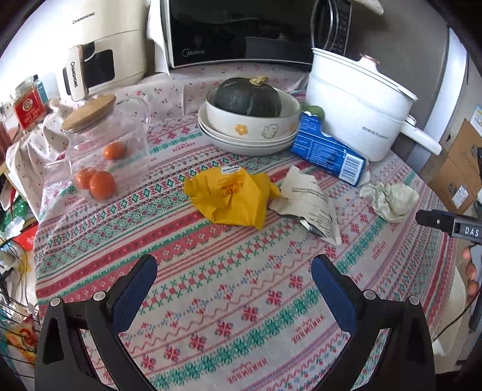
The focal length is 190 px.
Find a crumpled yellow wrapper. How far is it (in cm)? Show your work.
Pixel: (231, 195)
Opposite edges: (226, 224), (234, 166)
Size in the image = √((234 − 226)² + (224 − 166)²) = 59 px
Real size ≈ 6.4 cm
Distance = focal length × real size ÷ size in the image = 190 × 6.4 ÷ 59 = 20.6 cm
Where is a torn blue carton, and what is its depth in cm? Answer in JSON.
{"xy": [329, 150], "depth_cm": 24.6}
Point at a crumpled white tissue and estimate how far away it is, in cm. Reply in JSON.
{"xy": [389, 200], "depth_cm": 19.3}
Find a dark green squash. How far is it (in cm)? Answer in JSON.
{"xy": [248, 96], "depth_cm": 20.8}
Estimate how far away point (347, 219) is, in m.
0.214
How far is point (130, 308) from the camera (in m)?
0.068
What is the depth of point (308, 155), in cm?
25.9
